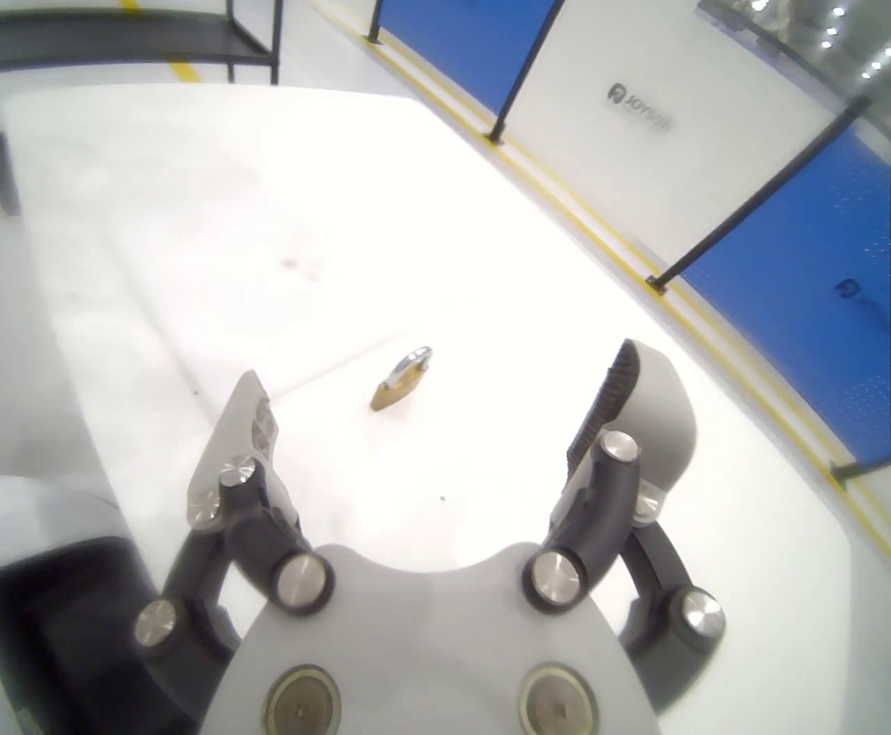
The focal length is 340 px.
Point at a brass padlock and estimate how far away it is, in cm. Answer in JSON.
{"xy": [413, 366], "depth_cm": 23.6}
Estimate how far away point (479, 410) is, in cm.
29.2
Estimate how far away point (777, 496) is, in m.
0.37
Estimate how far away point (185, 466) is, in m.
0.19
